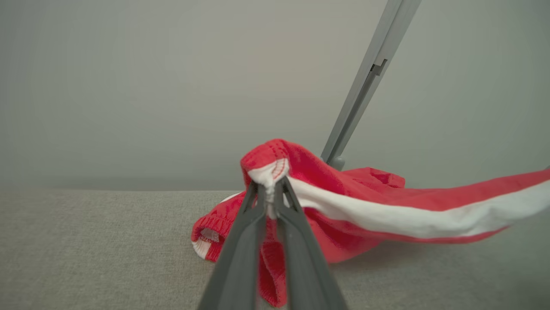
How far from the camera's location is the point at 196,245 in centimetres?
18.0

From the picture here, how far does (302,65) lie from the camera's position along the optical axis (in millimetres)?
373

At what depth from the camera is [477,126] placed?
53.0 cm

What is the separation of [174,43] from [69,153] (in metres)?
0.298

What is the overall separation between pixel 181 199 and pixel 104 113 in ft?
0.864

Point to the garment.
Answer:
(370, 189)

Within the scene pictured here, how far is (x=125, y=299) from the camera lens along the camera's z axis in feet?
0.451

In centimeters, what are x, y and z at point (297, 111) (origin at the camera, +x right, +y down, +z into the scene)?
(4.6, -10.9, 43.2)

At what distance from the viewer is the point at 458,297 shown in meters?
0.198

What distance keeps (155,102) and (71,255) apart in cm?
27.6

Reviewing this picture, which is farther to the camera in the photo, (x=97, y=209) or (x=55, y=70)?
(x=55, y=70)

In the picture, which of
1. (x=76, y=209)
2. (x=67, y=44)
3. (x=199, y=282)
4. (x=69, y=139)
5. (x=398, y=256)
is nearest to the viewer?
(x=199, y=282)

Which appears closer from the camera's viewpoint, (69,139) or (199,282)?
(199,282)

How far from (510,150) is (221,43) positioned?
83.3cm

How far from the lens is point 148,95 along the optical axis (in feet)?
1.137

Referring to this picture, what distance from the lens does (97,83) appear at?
1.045ft

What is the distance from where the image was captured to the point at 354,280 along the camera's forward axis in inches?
7.36

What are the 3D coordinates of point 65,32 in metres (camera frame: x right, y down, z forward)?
(-0.287, -0.182, 0.266)
